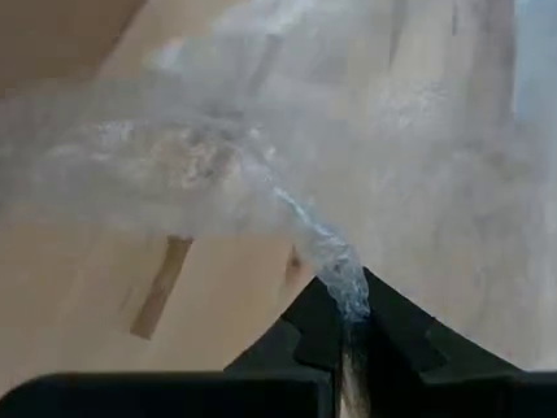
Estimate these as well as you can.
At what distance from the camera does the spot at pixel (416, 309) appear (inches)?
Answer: 3.0 inches.
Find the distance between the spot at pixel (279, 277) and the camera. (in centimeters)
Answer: 18.9 centimeters.
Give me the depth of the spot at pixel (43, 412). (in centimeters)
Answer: 3.6 centimeters.
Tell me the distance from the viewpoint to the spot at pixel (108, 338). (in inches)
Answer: 6.9 inches.
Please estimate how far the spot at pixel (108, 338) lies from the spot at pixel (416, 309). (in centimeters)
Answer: 14.0 centimeters.
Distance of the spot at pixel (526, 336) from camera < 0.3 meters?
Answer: Yep.
